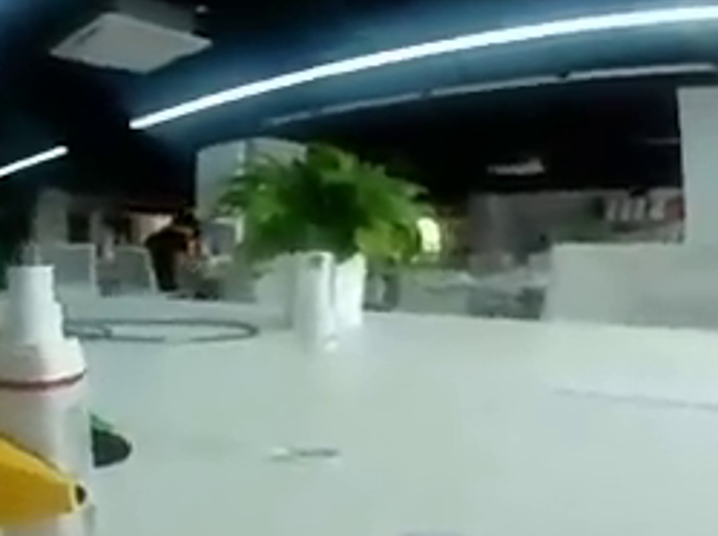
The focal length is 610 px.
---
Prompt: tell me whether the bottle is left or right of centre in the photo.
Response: left

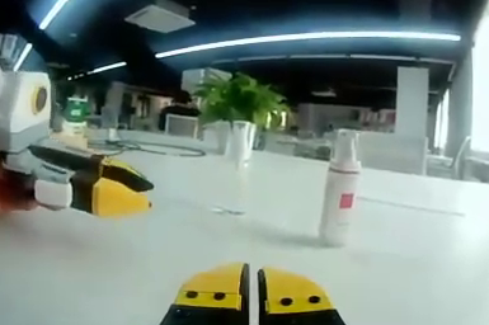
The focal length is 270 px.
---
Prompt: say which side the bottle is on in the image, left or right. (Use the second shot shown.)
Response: right

